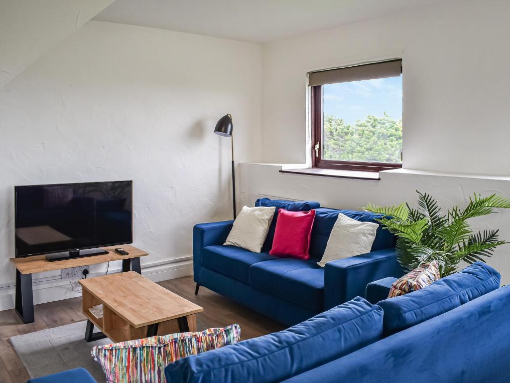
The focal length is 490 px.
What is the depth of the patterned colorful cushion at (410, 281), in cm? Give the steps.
Endpoints: (389, 292), (439, 268)
Actual span ~ 26.7 cm
Span in the image = sqrt((439 - 389)**2 + (292 - 268)**2) = 55 px
Depth = focal length * actual span / span in the image = 490 * 26.7 / 55 = 237.9 cm
